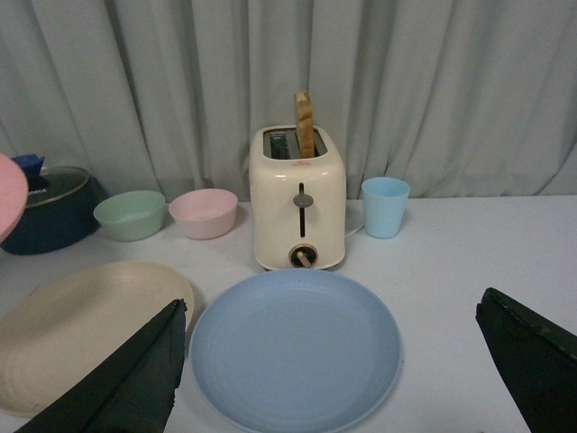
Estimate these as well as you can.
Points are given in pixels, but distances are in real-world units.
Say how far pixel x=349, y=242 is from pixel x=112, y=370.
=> 536 mm
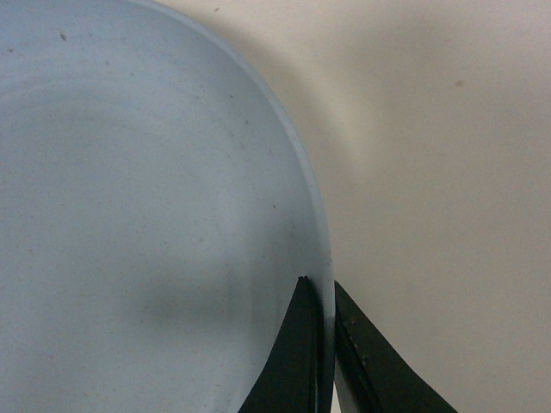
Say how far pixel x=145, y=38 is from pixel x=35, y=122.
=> 57 mm
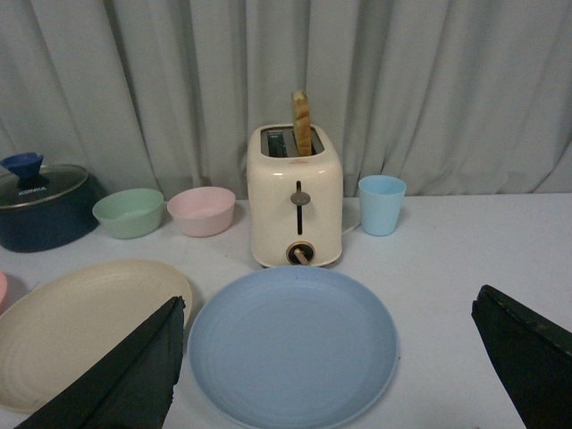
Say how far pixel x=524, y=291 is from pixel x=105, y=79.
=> 694 mm
